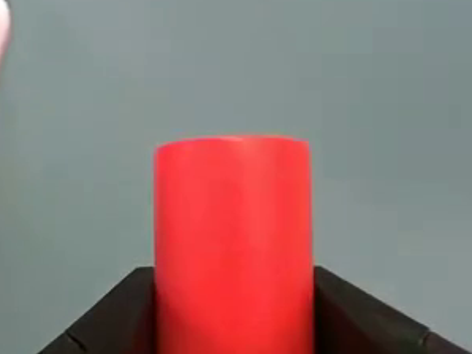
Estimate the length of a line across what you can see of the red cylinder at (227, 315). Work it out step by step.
Actual size ≈ 2.7 cm
Edge pixels: (156, 316), (314, 315)
Size in pixels = √((314 − 156)² + (316 − 315)²) = 158 px
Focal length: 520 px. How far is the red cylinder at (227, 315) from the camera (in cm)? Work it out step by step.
Depth = focal length × actual size ÷ size in pixels = 520 × 2.7 ÷ 158 = 8.9 cm
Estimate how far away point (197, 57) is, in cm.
32.4
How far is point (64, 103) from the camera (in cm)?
38.2
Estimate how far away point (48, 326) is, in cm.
42.4
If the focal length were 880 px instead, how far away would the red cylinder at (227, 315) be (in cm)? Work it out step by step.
Depth = focal length × actual size ÷ size in pixels = 880 × 2.7 ÷ 158 = 15.0 cm
